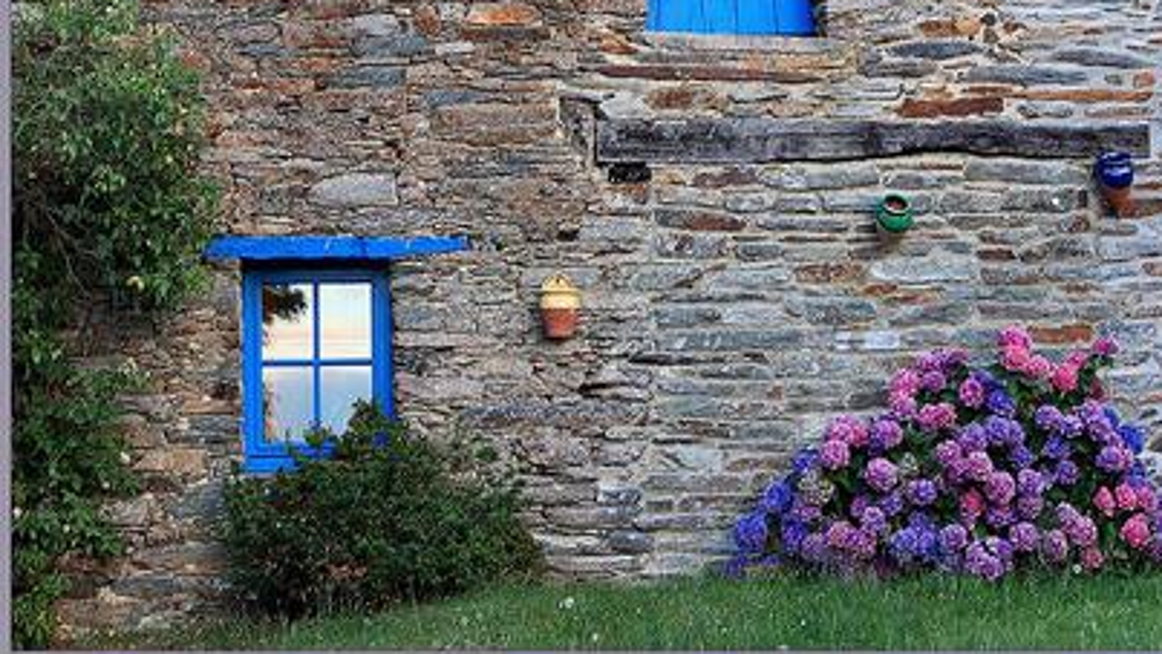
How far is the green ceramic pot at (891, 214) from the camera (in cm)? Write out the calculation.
Endpoints: (893, 193), (893, 234)
Physical size ≈ 18.4 cm
Size in pixels = 234 - 193 = 41 px
Focal length ≈ 2050 px
Depth = focal length · physical size / size in pixels = 2050 · 18.4 / 41 = 920.0 cm
